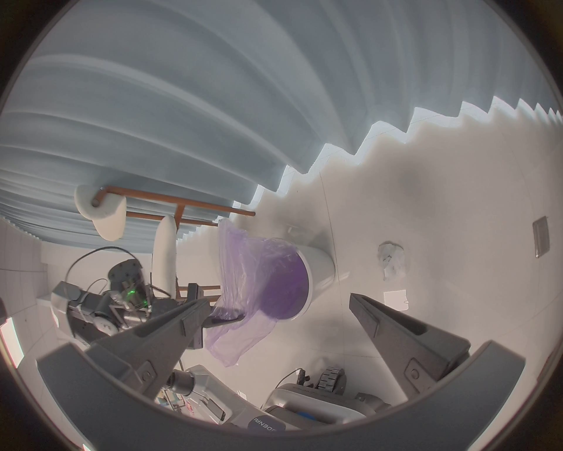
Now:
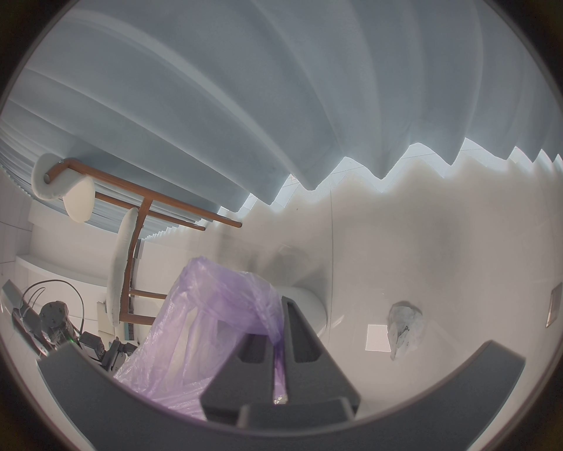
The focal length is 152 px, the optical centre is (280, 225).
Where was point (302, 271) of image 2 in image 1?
[309, 235]
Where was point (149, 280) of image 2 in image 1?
hidden
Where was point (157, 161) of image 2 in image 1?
[182, 175]
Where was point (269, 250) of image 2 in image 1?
[281, 226]
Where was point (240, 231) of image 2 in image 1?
[254, 219]
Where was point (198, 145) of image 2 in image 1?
[218, 157]
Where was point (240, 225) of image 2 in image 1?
[254, 213]
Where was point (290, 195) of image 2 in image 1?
[289, 181]
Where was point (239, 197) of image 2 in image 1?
[249, 191]
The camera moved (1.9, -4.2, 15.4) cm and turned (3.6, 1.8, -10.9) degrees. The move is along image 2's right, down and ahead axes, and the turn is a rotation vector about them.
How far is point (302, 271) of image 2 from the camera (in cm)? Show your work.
In image 1: (309, 235)
Lens distortion: small
With the camera's turn undone = (309, 235) rotated by (-3.6, -1.8, 10.9) degrees = (301, 249)
Shift in y = 249 - 271 = -22 px
Pixels from centre = 249 - 225 = 24 px
Depth = (focal length * move down - pixels from centre * move ahead) / shift = (152 * (-4.2) - 24 * 15.4) / (-22) = (-638.4 - 369.6) / (-22) = -1008 / (-22) = 45.8 cm
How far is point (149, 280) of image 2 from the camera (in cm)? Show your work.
In image 1: hidden, so can't triangulate
Depth ~ 147.9 cm
